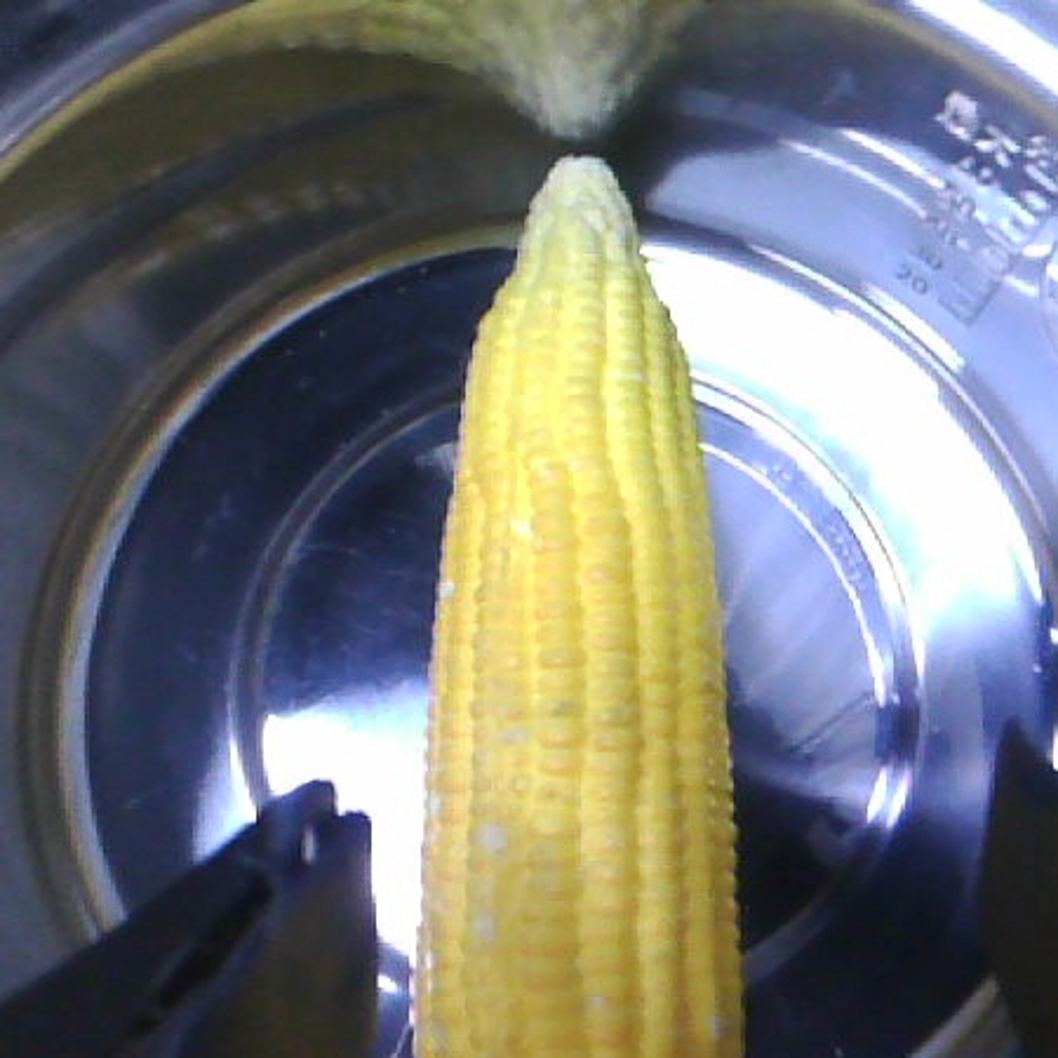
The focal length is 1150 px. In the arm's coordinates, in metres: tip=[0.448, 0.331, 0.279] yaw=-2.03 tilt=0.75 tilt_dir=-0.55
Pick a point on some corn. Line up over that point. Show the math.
Corn: pixel (577, 993)
Where the gripper would land: (648, 902)
Error right in the image ≈ -0.010 m
Error up in the image ≈ -0.012 m
Image right, in the arm's axes = (cos(yaw), sin(yaw)) = (cos(-2.03), sin(-2.03)) = (-0.443, -0.896)
Image up, in the arm's axes = (-sin(yaw), cos(yaw)) = (0.896, -0.443)
Move = error right × image right + error up × image up = -0.010 × (-0.443, -0.896) + (-0.012) × (0.896, -0.443) = (-0.006, 0.014) m
Target = tip + move = (0.448, 0.331) + (-0.006, 0.014) = (0.442, 0.345) m
Length of the move = √((-0.006)² + 0.014²) = 0.015 m
Lined up before the move (within 0.02 m)? 0.015 < 0.02, so yes
